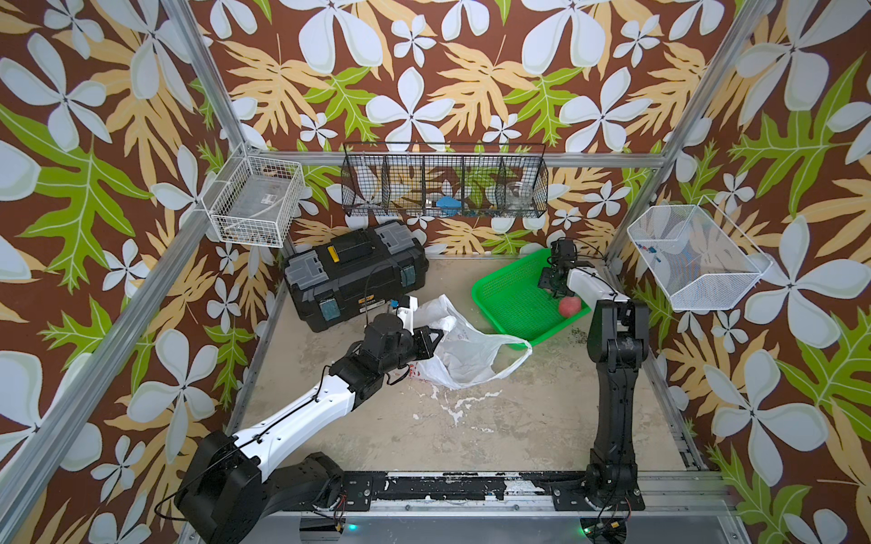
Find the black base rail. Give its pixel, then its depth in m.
(564, 491), 0.757 m
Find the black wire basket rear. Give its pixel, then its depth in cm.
(408, 179), 99.5 cm
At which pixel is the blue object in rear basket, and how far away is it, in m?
(449, 205), 0.961 m
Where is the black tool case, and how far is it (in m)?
(330, 285), 0.920 m
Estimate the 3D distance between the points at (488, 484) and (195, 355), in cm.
74.0
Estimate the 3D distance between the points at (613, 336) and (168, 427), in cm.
90.7
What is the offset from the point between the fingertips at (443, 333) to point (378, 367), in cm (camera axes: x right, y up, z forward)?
-12.5, -4.0, -17.6
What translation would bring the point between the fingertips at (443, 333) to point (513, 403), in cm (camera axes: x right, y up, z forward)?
19.1, -20.2, 10.3
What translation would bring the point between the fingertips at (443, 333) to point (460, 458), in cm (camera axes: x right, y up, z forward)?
4.1, -30.8, 2.2
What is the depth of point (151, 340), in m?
0.64
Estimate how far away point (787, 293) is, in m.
0.62
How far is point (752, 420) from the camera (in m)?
0.69
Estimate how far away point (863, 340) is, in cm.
51.0
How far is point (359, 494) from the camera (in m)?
0.75
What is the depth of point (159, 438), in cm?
65.7
